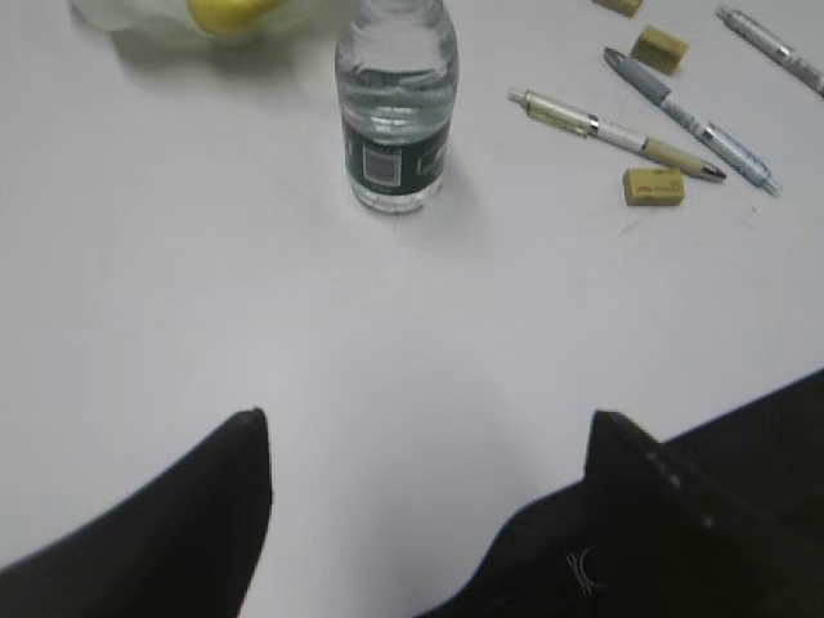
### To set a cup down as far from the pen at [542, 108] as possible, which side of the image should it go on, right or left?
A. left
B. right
A. left

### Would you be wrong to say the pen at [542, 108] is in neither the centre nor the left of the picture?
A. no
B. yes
A. no

